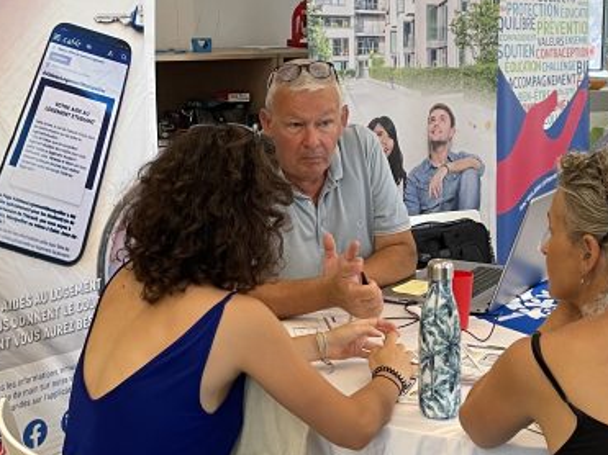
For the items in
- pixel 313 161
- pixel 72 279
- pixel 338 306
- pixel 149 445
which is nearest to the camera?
pixel 149 445

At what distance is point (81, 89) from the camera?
3.61 metres

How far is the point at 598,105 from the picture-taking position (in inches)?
304

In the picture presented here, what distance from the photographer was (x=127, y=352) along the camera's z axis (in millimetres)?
1978

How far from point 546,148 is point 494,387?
12.5 feet

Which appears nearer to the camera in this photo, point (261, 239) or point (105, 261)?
point (261, 239)

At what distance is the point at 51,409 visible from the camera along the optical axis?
3777 mm

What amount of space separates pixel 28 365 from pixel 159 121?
2795 mm

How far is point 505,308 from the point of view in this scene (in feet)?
8.90

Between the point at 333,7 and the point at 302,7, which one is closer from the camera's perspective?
the point at 333,7

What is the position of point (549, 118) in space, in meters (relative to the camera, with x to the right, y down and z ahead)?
(1.14, -0.51, 5.42)

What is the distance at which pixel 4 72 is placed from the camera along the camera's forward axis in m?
3.44

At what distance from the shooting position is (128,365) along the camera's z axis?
6.44 ft

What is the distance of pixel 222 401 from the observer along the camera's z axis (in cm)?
200

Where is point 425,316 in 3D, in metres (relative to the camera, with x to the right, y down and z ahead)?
(0.20, 0.15, 1.99)

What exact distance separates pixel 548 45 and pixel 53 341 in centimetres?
275

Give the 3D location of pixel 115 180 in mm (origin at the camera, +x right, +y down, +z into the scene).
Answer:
(-599, -149, 3746)

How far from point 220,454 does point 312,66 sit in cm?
142

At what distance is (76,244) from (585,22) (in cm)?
296

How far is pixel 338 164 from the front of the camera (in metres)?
3.14

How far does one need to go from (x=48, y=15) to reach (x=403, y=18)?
1.70m

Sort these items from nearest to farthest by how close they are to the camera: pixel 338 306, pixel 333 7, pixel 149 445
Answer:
pixel 149 445, pixel 338 306, pixel 333 7
